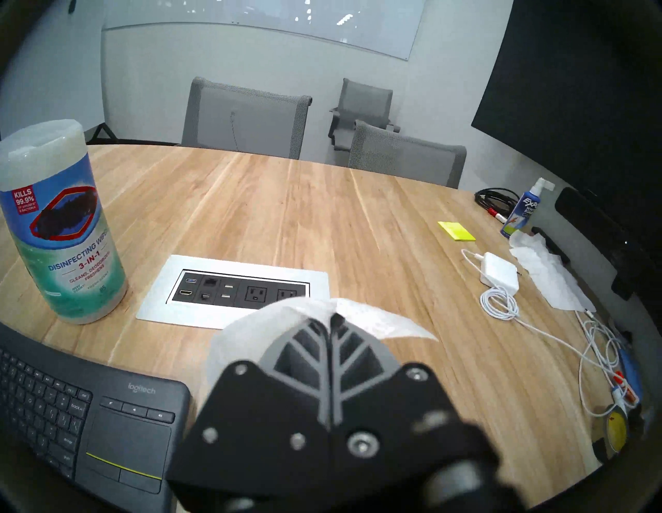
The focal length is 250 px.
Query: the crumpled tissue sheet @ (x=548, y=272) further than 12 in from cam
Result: Yes.
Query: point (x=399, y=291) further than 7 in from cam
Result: Yes.
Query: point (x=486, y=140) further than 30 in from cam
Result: Yes.
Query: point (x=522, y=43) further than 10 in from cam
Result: Yes.
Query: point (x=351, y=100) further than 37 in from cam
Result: Yes.
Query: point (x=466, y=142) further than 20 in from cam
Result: Yes.
